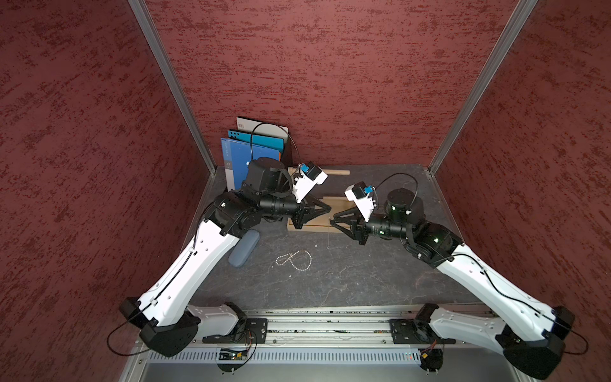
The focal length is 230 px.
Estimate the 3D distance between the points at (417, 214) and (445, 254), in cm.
9.2
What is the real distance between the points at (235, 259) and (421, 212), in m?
0.694
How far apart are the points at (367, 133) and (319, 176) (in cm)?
67.5
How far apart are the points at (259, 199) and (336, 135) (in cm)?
73.9
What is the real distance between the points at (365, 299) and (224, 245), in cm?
60.6
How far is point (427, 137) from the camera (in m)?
1.121
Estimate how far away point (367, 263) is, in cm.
91.3
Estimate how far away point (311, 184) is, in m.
0.514
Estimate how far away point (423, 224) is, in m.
0.518
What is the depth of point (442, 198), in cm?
117.6
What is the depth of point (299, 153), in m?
1.203
